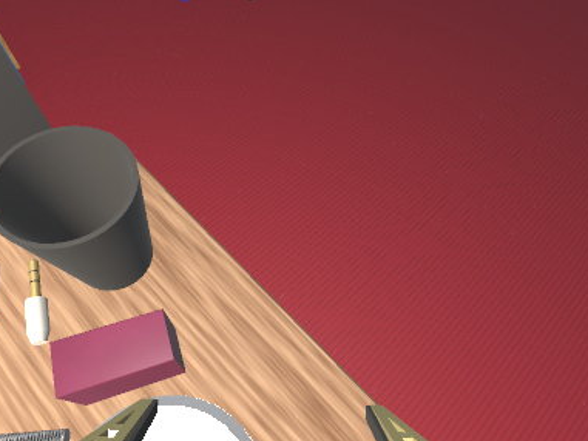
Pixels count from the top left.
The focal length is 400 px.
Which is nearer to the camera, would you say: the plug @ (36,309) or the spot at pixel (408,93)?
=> plug @ (36,309)
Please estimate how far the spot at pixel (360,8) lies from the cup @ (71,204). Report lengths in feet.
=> 6.5
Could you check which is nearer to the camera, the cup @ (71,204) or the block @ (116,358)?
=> block
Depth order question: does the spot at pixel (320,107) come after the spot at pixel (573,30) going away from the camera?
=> no
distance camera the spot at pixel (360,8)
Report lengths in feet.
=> 6.4
